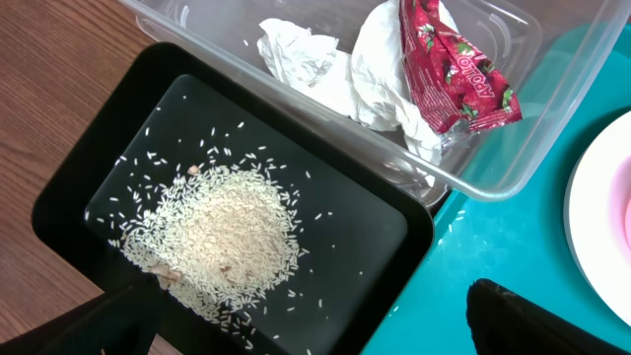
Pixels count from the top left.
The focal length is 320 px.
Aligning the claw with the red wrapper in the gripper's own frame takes 95 mm right and 32 mm up.
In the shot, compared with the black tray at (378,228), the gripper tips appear lower.
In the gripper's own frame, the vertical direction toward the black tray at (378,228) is down.
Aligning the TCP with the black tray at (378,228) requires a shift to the right.
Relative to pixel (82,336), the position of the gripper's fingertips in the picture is higher.
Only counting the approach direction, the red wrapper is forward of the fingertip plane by 143 mm.
